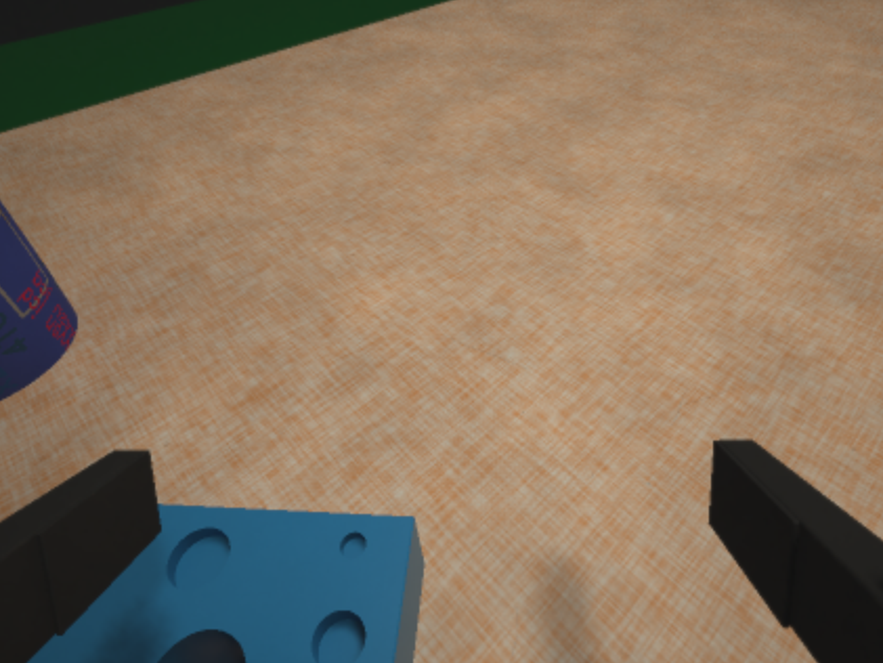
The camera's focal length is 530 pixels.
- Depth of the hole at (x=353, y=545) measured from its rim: 0.4 centimeters
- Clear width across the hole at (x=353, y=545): 0.7 centimeters
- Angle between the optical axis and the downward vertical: 43°
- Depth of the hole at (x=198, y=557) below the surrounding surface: 0.5 centimeters
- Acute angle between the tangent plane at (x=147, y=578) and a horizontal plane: 0°
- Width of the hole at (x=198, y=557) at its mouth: 1.5 centimeters
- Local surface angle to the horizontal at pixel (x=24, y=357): 87°
